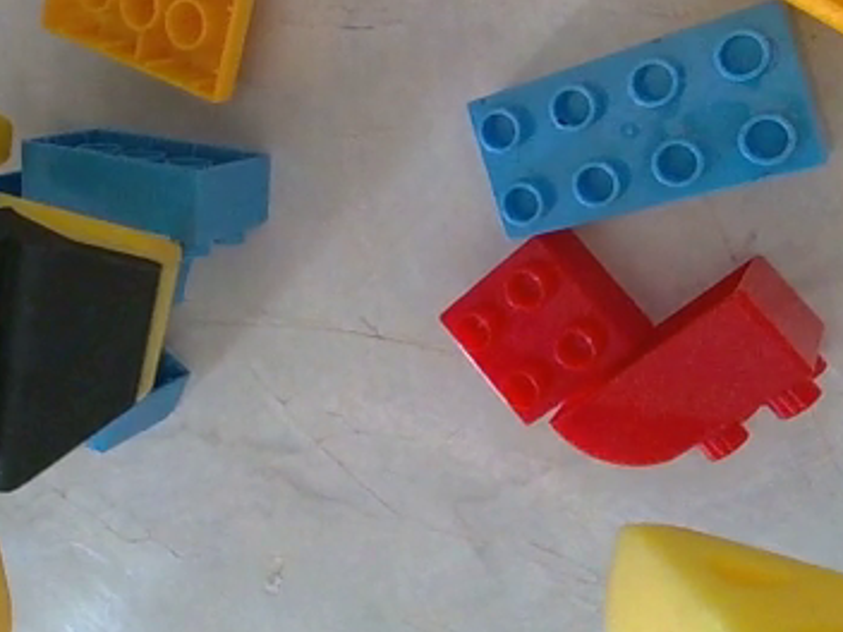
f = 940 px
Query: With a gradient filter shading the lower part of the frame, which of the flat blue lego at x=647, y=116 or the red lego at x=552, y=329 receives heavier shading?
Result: the red lego
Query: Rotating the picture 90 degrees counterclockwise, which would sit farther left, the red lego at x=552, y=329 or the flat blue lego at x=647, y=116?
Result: the flat blue lego
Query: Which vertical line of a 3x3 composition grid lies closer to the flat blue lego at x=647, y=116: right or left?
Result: right
